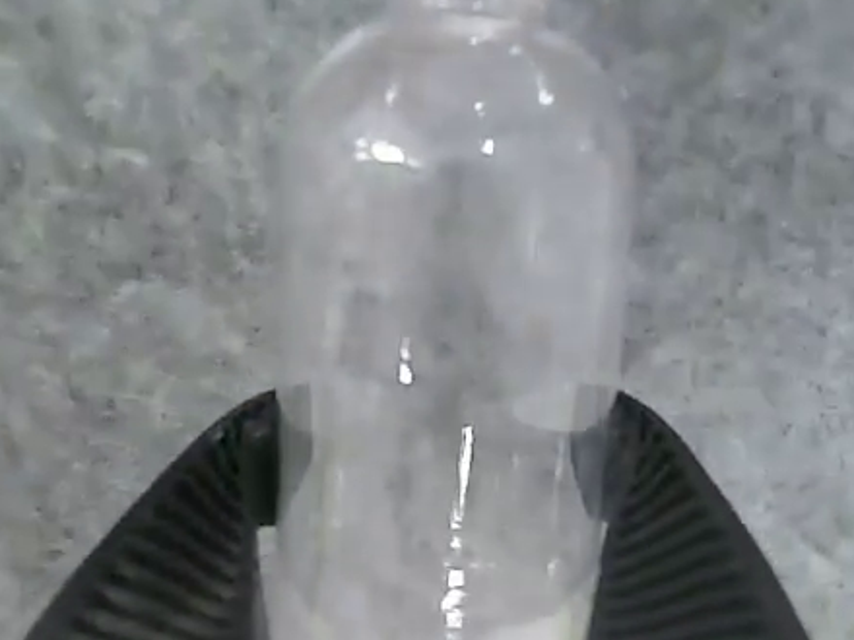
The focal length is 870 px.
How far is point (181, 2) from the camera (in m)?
0.136
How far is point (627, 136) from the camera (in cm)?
15.3
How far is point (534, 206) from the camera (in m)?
0.139
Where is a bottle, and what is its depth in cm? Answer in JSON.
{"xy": [455, 169], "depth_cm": 13.6}
